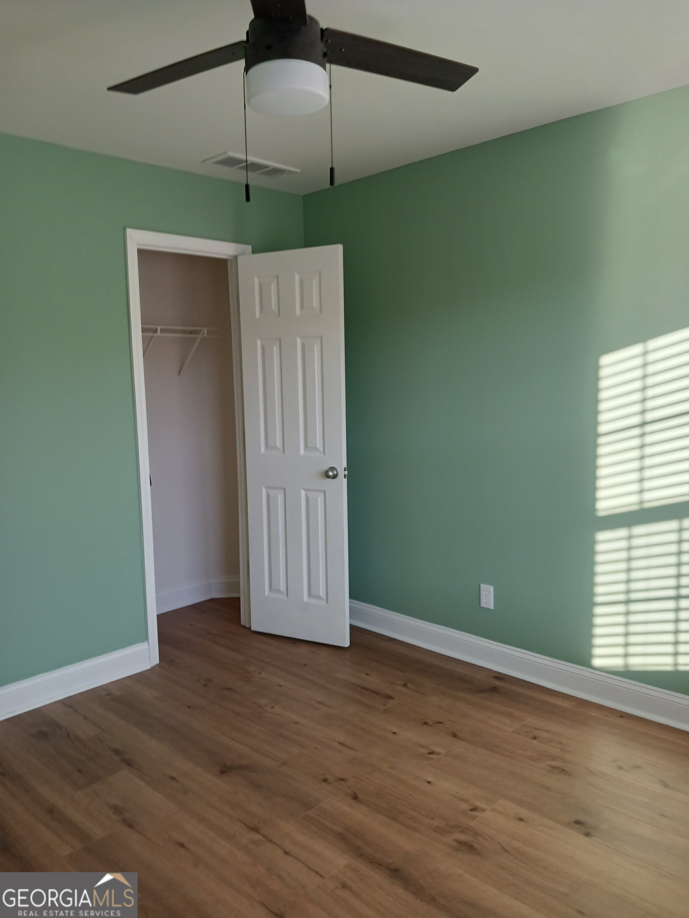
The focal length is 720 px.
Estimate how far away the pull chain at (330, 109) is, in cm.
171.7
